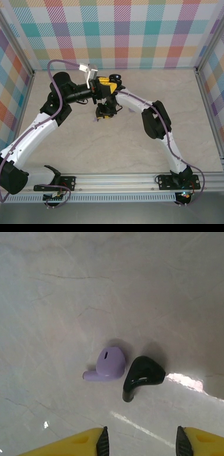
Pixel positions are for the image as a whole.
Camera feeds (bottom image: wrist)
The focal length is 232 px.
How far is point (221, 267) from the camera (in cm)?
8.3
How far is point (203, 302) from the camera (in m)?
0.090
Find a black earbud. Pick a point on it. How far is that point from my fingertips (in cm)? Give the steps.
Where the fingertips would meet: pixel (141, 439), depth ~ 9.3 cm
Black earbud: pixel (142, 376), depth ~ 10.5 cm
Forward = object depth - fingertip depth = 10.5 - 9.3 = 1.2 cm
Right of the fingertips ~ 0.0 cm
Down from the fingertips ~ -2.4 cm
Distance = sqrt(forward**2 + right**2 + down**2) = sqrt(1.2**2 + 0.0**2 + (-2.4)**2) = 2.7 cm
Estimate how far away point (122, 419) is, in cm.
13.7
